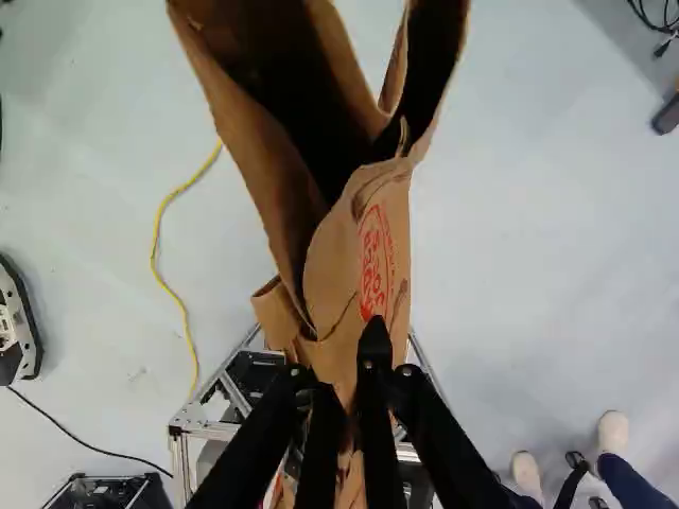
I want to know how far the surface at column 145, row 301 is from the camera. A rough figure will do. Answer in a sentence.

The surface at column 145, row 301 appears at a camera distance of 97 cm.

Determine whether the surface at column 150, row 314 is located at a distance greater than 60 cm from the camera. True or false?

True.

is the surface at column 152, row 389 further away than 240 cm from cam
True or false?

False.

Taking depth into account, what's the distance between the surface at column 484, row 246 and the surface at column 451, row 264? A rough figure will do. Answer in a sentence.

The distance separating the surface at column 484, row 246 and the surface at column 451, row 264 is roughly 13 cm.

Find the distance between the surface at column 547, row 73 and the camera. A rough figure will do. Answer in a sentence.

The range from the camera to the surface at column 547, row 73 is 78 cm.

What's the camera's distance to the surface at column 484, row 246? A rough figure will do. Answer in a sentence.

From where the picture was taken, the surface at column 484, row 246 is about 92 cm away.

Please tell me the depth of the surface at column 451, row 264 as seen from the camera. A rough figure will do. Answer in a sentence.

The camera sees the surface at column 451, row 264 at a depth of 94 cm.

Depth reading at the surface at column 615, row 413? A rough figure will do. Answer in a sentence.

The depth of the surface at column 615, row 413 is 105 cm.

